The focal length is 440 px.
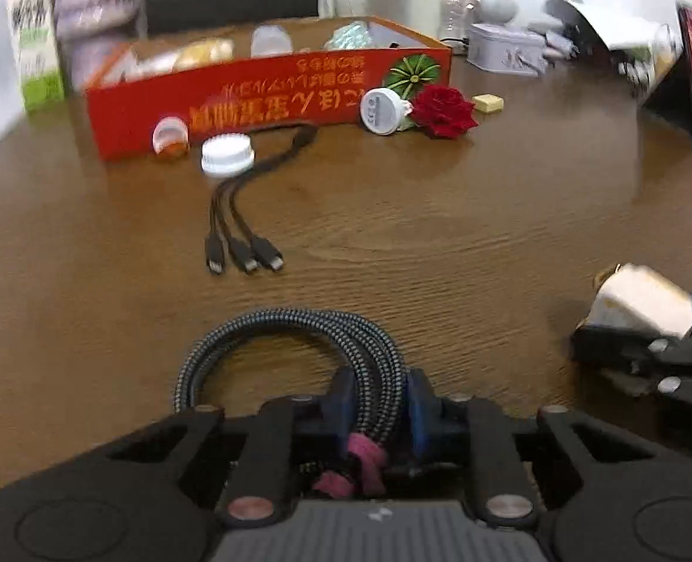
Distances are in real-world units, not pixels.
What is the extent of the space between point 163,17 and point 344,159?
16.26 inches

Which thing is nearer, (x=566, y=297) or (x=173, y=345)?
(x=173, y=345)

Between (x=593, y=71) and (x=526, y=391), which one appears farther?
(x=593, y=71)

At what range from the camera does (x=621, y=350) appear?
0.477 feet

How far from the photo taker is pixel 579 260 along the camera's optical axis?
0.230 metres

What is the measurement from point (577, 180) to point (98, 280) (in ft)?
1.112

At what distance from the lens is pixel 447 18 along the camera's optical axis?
656 mm

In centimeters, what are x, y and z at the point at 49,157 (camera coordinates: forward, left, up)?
(35.6, 29.9, 12.0)

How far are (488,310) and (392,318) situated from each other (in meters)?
0.046

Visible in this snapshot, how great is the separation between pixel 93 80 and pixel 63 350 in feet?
0.805

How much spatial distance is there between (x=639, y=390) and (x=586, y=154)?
0.274 meters

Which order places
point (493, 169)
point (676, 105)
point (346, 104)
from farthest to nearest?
point (676, 105), point (346, 104), point (493, 169)

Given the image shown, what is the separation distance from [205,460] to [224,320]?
12.3cm

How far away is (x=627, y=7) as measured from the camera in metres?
0.702

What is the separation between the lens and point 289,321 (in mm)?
179

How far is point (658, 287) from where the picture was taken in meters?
0.152

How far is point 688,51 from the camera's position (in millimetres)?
375

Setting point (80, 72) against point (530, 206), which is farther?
point (80, 72)

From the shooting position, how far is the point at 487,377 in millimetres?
172

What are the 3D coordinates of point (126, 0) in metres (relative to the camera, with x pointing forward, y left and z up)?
(0.471, 0.318, 0.386)

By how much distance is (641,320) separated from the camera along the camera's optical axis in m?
0.143

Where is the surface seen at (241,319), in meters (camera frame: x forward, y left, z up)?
(0.180, 0.044, -0.016)

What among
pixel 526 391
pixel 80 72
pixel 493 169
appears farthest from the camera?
pixel 80 72
